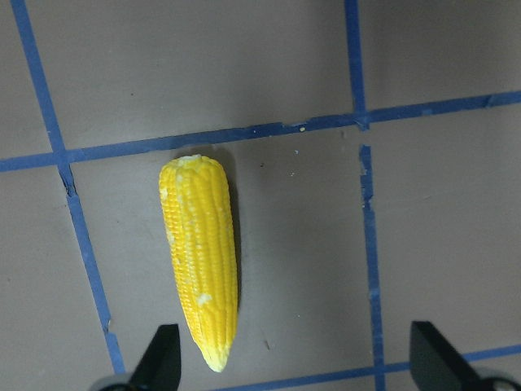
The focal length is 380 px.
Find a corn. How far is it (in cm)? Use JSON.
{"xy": [194, 195], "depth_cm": 26.0}
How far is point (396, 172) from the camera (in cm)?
30.9
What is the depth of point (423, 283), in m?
0.338
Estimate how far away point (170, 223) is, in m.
0.276
